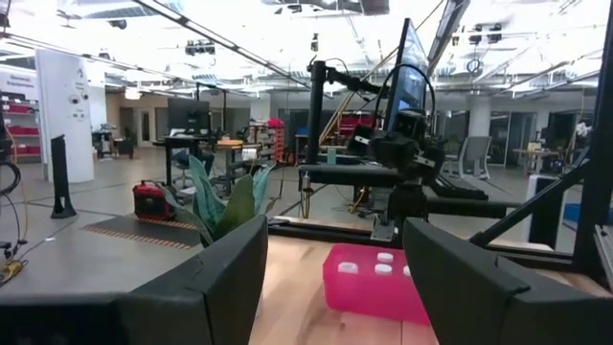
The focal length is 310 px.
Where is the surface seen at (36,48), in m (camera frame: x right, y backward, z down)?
(-3.303, -3.729, -1.540)

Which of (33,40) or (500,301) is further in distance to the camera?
(33,40)

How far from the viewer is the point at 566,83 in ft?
13.142

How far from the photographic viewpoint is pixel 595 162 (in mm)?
596

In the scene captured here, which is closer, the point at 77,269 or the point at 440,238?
the point at 440,238

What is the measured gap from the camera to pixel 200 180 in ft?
1.439

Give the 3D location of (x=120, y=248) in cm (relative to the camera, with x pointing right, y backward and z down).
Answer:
(-146.3, -238.2, 56.6)

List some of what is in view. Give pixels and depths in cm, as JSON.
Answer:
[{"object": "red bin", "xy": [364, 293], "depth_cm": 40.8}]

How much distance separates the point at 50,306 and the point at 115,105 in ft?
19.193

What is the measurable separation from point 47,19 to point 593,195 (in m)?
5.223

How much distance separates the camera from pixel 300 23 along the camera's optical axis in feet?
13.224

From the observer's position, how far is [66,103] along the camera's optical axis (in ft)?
12.772

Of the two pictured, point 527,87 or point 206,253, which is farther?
point 527,87

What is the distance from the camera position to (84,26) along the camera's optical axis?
404.7cm

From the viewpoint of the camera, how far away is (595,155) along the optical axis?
0.594 m

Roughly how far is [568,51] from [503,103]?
2.985 feet

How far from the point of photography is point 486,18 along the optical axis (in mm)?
3838

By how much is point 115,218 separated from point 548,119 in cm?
539.7
